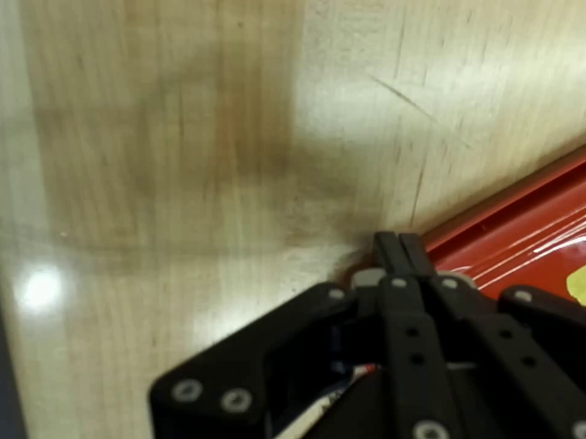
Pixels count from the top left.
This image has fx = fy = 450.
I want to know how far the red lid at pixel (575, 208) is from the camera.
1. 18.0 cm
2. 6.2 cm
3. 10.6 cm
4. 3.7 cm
1

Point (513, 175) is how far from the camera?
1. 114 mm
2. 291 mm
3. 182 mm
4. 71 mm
3

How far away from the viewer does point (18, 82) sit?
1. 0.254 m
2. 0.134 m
2

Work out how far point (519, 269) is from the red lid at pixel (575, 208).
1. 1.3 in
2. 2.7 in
1

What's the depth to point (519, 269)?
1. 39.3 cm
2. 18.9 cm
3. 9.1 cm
2

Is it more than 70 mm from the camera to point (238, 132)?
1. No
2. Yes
2

